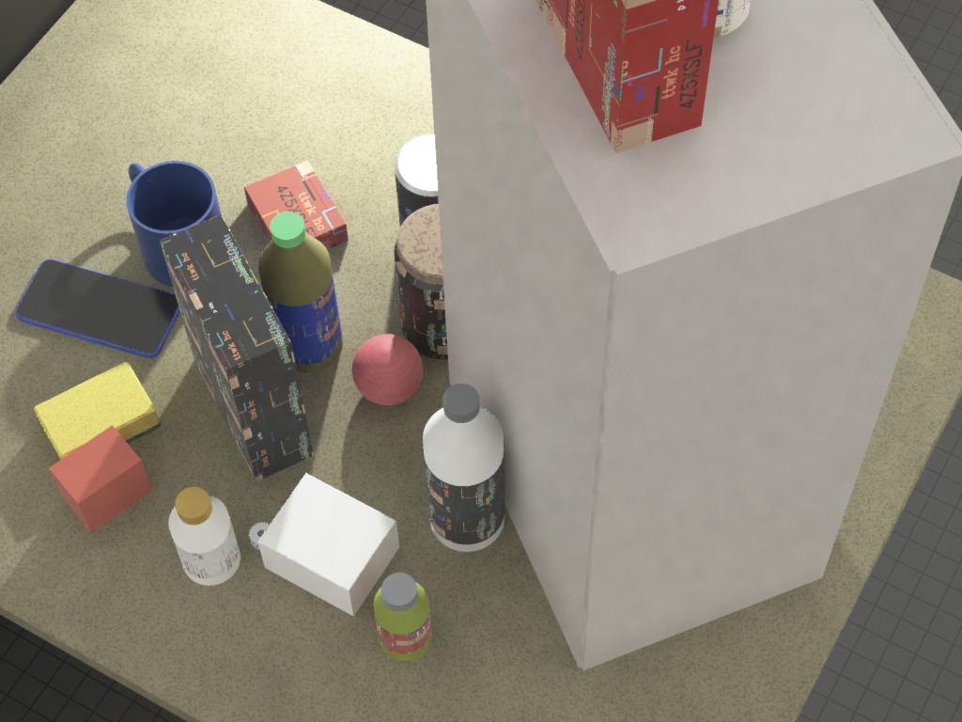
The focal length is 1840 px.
Q: Camera distance of the block at pixel (101, 478)? Measure in cm.
A: Around 165 centimetres.
Q: Looking at this photo, what's the depth of the bottle at pixel (402, 618)? Measure in cm.
A: Around 155 centimetres.
Q: What's the depth of the ball at pixel (387, 369) in this frame? Measure in cm.
A: Around 170 centimetres.
Q: Looking at this photo, what's the depth of point (341, 181)? Measure in cm.
A: Around 189 centimetres.
Q: Checking: how far is point (341, 181) from the bottle at pixel (402, 618)? Measure in cm.
A: Around 53 centimetres.
Q: I want to know how far point (307, 260) is from the camera. Measure in cm.
A: Around 164 centimetres.
